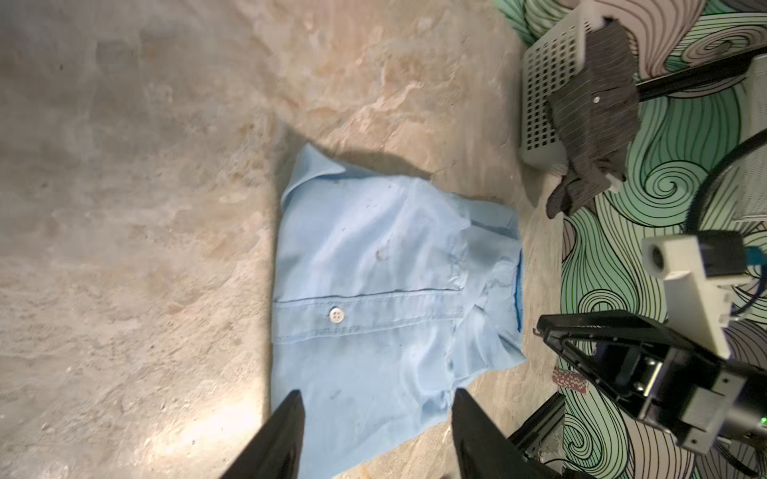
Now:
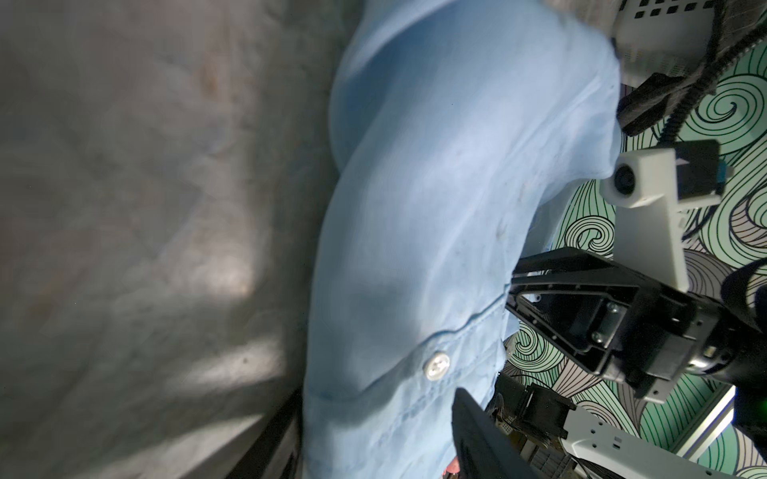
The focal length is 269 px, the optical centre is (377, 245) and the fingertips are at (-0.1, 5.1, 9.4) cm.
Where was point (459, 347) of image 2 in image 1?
[350, 308]
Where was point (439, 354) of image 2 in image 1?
[335, 308]
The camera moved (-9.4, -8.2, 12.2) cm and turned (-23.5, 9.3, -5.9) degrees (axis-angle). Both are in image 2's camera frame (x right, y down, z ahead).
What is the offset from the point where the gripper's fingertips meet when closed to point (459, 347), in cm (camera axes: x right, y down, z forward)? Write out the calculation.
In image 1: (350, 308)
Lens distortion: small
With the camera's turn undone = (350, 308) rotated by (23.5, -9.3, 5.9) degrees = (304, 191)
Parallax in y = 191 - 347 = -156 px
Pixels from centre = 191 - 245 = -54 px
Depth = (focal length * move down - pixels from centre * move ahead) / parallax = (269 * (-8.2) - (-54) * 12.2) / (-156) = (-2205.8 - (-658.8)) / (-156) = -1547 / (-156) = 9.9 cm
Right of the camera ≈ 3.0 cm
Down from the camera ≈ 3.5 cm
From the fingertips = (right, down, depth) - fingertips = (3.0, 3.5, 9.9) - (-0.1, 5.1, 9.4) = (3.1, -1.6, 0.5) cm
Would closing now pinch that exact spot? maybe
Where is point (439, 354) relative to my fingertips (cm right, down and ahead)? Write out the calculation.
In image 1: (335, 308)
Lens distortion: small
With the camera's turn undone = (335, 308) rotated by (23.5, -9.3, 5.9) degrees = (288, 189)
Parallax in y = 189 - 354 = -165 px
Pixels from centre = 189 - 245 = -56 px
Depth = (focal length * move down - pixels from centre * move ahead) / parallax = (269 * (-8.2) - (-56) * 12.2) / (-165) = (-2205.8 - (-683.2)) / (-165) = -1522.6 / (-165) = 9.2 cm
Right of the camera ≈ 2.1 cm
Down from the camera ≈ 3.5 cm
From the fingertips = (right, down, depth) - fingertips = (2.1, 3.5, 9.2) - (-0.1, 5.1, 9.4) = (2.2, -1.6, -0.2) cm
Would closing now pinch that exact spot? maybe
